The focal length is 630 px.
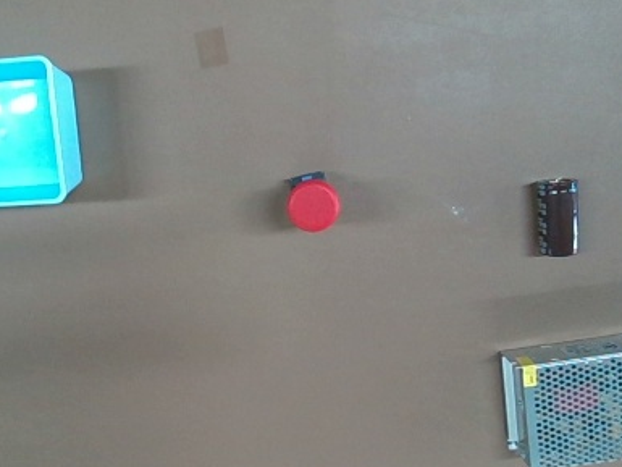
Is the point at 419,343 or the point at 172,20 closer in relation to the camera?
the point at 172,20

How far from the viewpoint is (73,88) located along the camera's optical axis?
1.671ft

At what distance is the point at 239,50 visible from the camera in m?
0.515

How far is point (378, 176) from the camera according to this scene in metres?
0.542

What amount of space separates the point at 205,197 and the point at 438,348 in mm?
246

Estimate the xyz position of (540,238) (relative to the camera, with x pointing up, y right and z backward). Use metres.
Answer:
(-0.005, 0.193, -0.557)

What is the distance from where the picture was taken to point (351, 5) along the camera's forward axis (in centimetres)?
51.6

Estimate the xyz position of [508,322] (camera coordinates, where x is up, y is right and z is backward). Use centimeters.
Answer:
(-7.9, 17.2, -57.2)

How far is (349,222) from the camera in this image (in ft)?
1.793

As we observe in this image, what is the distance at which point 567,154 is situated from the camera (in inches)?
21.66

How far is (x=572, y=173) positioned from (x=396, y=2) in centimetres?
20.5

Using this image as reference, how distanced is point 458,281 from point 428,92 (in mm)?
163

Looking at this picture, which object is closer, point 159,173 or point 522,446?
point 159,173

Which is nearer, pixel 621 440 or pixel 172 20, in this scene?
pixel 172 20

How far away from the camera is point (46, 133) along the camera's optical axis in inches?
20.23

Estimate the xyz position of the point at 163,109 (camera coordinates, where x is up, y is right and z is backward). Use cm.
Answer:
(10.4, -12.4, -51.8)

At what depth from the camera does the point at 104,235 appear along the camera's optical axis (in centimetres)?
53.2

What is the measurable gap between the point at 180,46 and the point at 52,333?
0.278 metres

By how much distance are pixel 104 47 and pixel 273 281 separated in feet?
0.801

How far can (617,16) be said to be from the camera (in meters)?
0.534

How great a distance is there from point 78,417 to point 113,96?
0.296 meters
